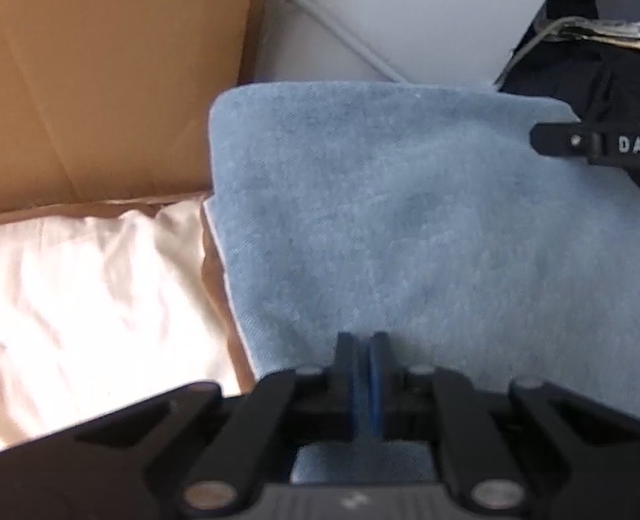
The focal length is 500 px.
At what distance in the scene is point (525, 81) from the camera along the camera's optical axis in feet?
1.16

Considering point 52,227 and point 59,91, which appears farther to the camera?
point 52,227

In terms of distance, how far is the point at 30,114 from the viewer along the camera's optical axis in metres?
0.23

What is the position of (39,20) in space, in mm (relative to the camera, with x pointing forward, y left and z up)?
(177, 130, 106)

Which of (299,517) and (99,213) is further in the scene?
(99,213)

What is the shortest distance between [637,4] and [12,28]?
53.2 centimetres

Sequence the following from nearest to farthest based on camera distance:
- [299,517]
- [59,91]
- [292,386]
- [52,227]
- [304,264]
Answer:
[299,517] < [292,386] < [304,264] < [59,91] < [52,227]

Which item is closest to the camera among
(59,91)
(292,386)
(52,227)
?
(292,386)

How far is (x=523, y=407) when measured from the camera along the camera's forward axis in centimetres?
7.9

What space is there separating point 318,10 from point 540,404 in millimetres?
251

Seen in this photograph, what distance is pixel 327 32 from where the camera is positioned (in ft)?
0.90

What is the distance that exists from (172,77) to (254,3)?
58 mm

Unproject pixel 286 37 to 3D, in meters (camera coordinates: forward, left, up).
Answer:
(0.266, 0.021, 0.130)

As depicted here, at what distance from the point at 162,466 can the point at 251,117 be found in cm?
14.6

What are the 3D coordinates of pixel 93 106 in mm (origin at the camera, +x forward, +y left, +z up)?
(237, 124, 81)

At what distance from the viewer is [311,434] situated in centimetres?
8.9

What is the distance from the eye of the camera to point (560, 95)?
0.35 m

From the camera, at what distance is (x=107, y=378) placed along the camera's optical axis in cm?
24.6

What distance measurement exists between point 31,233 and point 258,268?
0.20m

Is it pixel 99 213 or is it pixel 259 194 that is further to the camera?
pixel 99 213

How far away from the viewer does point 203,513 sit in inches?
2.24

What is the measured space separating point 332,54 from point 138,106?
4.85 inches

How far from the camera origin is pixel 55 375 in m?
0.24
